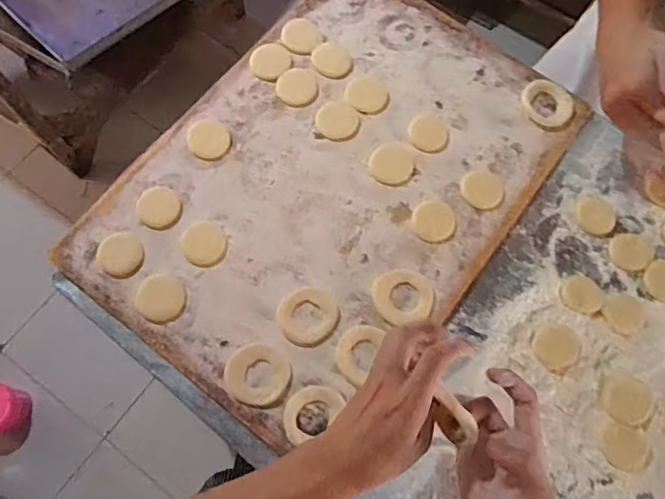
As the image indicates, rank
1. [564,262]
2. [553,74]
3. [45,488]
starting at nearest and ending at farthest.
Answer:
[564,262] < [553,74] < [45,488]

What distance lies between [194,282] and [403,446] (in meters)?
0.33

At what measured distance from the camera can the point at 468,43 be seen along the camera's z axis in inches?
29.06

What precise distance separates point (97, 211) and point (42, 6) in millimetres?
1360

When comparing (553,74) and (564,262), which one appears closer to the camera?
(564,262)

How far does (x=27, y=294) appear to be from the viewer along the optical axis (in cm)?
157.4

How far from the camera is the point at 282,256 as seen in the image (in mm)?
636

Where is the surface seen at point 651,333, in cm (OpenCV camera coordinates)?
(37.8, 9.9, 62.0)

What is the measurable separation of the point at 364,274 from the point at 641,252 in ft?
1.14

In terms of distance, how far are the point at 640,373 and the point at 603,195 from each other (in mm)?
228

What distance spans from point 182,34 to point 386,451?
5.410 feet

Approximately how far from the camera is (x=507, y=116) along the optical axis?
2.331ft

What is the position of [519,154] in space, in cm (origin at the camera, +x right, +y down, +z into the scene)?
(24.9, -12.6, 69.4)

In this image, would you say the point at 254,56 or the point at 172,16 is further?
the point at 172,16

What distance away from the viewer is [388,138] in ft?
2.26

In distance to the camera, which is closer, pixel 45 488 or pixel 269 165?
pixel 269 165

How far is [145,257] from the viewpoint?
62.7cm

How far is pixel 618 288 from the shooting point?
2.138 ft

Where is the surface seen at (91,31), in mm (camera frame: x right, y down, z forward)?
(-747, -675, 1616)

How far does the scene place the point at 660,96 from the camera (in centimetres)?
53.9

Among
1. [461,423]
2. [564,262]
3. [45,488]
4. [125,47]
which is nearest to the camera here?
[461,423]

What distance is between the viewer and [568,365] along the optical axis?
0.60m

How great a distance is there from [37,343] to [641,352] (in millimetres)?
1523
